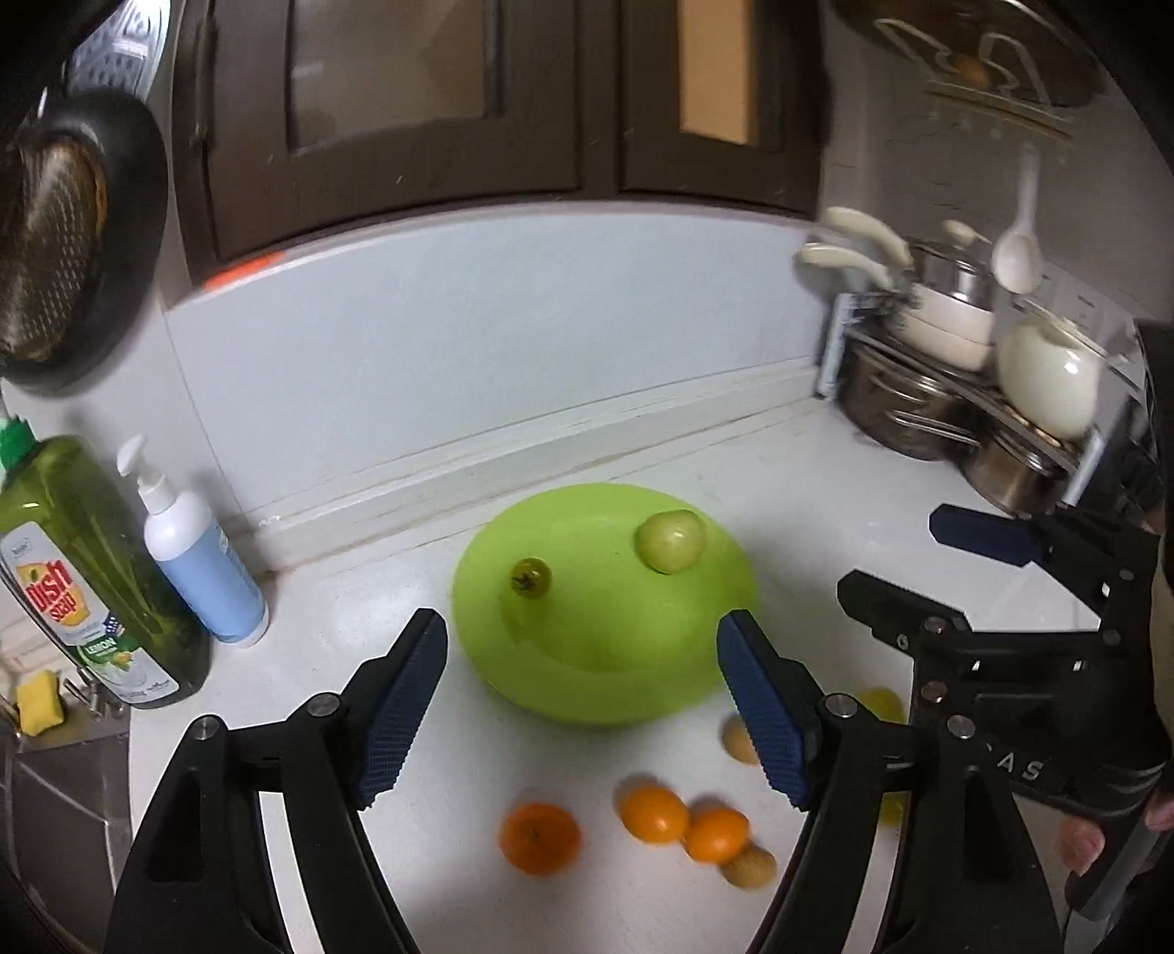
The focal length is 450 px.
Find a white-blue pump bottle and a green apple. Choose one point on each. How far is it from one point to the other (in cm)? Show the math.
White-blue pump bottle: pixel (198, 558), depth ≈ 22.1 cm
Green apple: pixel (669, 541), depth ≈ 32.2 cm
Difference in the image plane ≈ 32.3 cm
Depth difference = 32.2 - 22.1 = 10.1 cm
Total distance = √(difference in the image plane² + depth difference²) = √(32.3² + 10.1²) = 33.8 cm
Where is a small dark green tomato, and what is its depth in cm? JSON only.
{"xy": [530, 577], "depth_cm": 31.4}
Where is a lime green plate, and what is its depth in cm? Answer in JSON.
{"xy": [588, 661], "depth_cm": 28.5}
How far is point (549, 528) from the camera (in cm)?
37.4
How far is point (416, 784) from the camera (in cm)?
21.7
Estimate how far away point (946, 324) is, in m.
0.383
